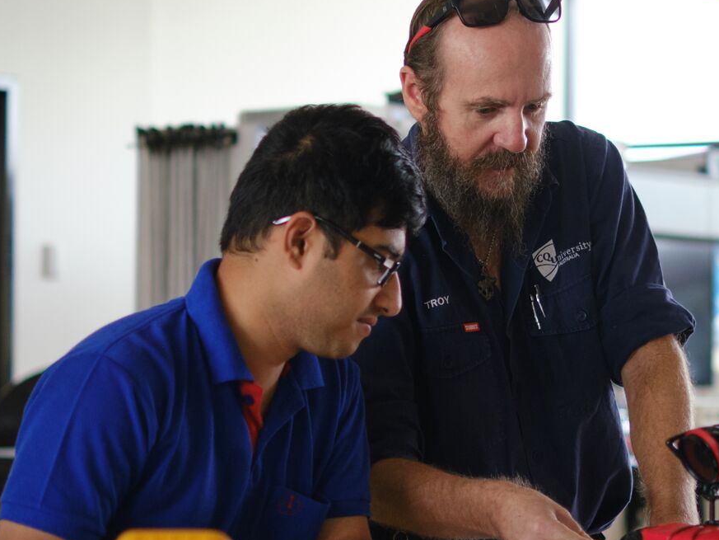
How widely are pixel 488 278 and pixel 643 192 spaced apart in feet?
12.7

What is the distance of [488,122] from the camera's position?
6.27 feet

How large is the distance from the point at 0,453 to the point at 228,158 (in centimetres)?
184

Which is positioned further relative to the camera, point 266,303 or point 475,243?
point 475,243

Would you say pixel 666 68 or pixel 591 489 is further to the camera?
pixel 666 68

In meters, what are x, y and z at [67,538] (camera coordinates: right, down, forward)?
(-0.27, 0.25, 1.47)

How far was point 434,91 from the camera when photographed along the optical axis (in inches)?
78.1

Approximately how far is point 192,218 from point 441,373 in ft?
14.6

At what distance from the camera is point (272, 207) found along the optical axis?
5.28 feet

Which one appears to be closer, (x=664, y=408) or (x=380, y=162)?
(x=380, y=162)

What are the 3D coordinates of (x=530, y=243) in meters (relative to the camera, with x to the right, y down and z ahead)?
(0.22, -0.03, 2.00)

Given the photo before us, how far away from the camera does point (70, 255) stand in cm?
655

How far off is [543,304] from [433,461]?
0.24 meters

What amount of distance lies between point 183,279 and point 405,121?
115cm

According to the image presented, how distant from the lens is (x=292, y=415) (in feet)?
5.54

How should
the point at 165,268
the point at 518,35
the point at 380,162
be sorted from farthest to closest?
the point at 165,268, the point at 518,35, the point at 380,162

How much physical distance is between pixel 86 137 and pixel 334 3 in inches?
62.1

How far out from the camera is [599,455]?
2.04 m

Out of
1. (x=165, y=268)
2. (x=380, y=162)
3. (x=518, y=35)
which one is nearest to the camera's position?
(x=380, y=162)

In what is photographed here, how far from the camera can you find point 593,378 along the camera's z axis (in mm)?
2014

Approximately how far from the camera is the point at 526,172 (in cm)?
197

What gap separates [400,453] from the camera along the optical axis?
1.88 m

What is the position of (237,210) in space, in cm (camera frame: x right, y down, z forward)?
(-13, -6, 167)
